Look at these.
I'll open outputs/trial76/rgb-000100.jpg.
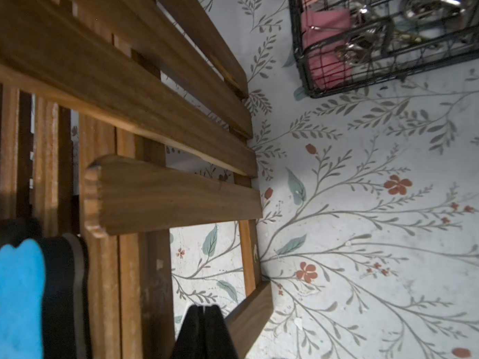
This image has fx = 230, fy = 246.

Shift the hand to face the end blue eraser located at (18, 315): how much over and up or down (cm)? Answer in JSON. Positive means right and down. {"right_cm": -7.2, "down_cm": -0.7}
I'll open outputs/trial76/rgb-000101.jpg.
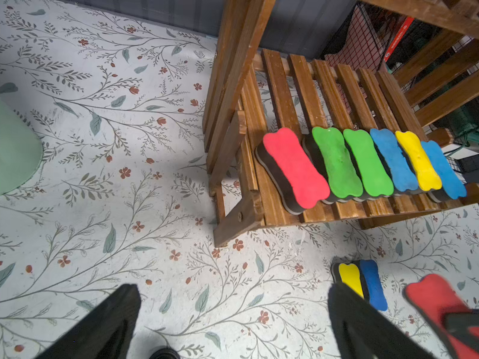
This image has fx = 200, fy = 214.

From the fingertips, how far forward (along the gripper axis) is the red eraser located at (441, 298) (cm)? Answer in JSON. {"value_cm": 6.3}
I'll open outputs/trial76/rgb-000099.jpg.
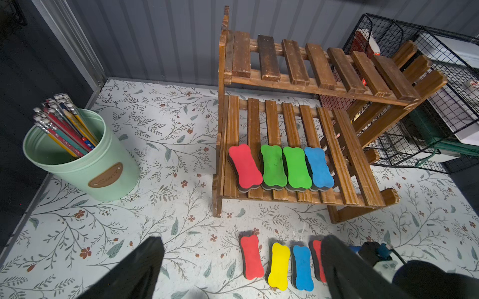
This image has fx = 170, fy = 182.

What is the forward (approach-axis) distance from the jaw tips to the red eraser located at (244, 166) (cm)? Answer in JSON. {"value_cm": 15.8}
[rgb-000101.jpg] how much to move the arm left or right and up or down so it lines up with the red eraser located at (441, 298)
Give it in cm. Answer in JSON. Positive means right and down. {"right_cm": 20.6, "down_cm": 9.8}
